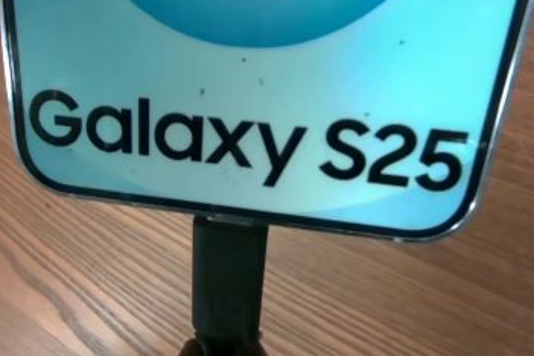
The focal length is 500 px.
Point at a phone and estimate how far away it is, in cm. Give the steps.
Location: (262, 52)
Edge pixels: (6, 73), (514, 73)
Apparent size = 514 − 6 = 508 px
Physical size ≈ 6.8 cm
Distance = focal length × physical size ÷ apparent size = 500 × 6.8 ÷ 508 = 6.7 cm
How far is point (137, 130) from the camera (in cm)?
7.2
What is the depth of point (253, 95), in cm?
6.7
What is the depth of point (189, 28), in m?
0.066
